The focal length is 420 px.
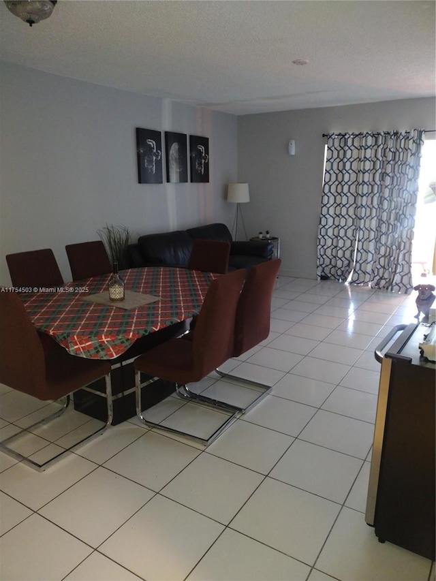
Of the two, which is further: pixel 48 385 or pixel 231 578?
pixel 48 385

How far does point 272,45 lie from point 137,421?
8.90 ft

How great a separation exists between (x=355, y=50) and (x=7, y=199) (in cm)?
297

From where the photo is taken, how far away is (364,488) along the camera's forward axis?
6.75 ft

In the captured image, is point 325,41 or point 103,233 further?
point 103,233

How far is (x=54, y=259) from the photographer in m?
3.30

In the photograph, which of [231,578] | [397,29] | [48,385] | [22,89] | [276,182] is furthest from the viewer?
[276,182]

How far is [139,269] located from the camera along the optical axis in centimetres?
361

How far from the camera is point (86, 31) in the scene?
2672 millimetres

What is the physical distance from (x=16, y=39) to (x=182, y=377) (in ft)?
8.27

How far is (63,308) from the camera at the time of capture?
8.23 ft

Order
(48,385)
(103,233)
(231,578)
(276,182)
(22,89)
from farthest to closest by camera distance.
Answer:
(276,182) → (103,233) → (22,89) → (48,385) → (231,578)

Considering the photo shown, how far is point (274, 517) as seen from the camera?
1894mm

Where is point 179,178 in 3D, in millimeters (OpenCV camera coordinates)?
(-493, -1432, 5348)

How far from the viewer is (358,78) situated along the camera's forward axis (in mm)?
3949

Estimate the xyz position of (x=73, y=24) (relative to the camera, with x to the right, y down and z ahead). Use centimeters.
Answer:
(-88, -162, 254)

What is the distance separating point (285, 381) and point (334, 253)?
3318mm

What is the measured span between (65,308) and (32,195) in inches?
66.1

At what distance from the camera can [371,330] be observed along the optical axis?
13.6ft

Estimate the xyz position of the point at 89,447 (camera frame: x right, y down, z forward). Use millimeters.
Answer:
(-735, 900, 2387)

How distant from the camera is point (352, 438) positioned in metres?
2.44

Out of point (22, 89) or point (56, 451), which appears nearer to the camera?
point (56, 451)

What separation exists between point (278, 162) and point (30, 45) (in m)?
3.95
